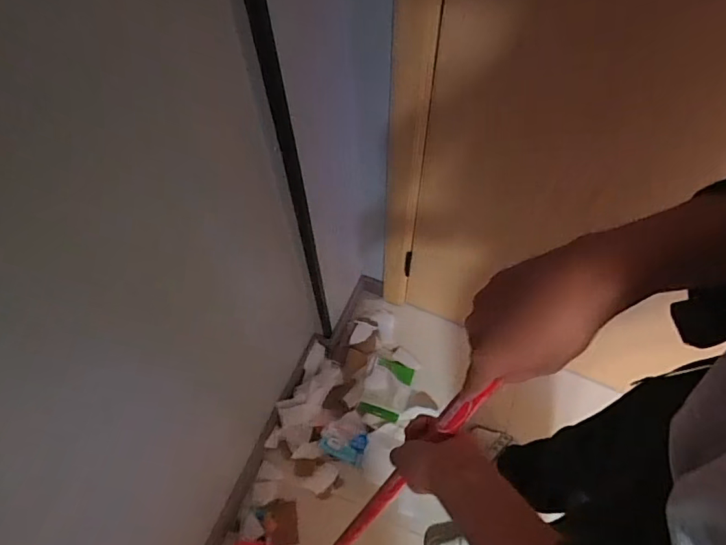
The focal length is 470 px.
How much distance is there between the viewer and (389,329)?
4.709 ft

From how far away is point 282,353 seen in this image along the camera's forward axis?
1.262 meters

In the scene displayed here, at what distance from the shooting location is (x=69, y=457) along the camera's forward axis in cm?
108.6

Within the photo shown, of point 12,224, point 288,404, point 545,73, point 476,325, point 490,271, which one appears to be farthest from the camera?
point 288,404

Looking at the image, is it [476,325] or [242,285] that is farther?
[242,285]

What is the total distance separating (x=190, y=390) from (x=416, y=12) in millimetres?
1005

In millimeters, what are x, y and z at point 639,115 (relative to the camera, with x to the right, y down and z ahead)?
(464, -264, 788)

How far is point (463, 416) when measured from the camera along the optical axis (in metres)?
0.424

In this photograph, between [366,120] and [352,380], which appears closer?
[366,120]

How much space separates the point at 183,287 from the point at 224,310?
0.390 feet

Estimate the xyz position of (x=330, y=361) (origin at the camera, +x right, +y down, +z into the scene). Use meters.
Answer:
(-0.094, 0.255, 1.350)

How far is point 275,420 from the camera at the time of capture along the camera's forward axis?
125.5 cm

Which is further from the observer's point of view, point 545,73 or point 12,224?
point 12,224

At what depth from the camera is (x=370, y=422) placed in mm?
1258

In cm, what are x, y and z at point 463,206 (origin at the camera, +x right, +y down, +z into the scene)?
(21.8, -14.2, 101.5)

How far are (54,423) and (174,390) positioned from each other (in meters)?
0.263

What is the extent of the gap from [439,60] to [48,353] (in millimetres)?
1043

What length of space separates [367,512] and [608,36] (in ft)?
2.409

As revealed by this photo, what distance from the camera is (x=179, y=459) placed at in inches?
46.38

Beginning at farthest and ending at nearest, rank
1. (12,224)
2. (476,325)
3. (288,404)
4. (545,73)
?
(288,404) → (12,224) → (545,73) → (476,325)

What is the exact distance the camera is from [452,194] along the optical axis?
3.321 feet

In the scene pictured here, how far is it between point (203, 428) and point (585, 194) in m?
1.055

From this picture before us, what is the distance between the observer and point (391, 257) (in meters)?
1.293
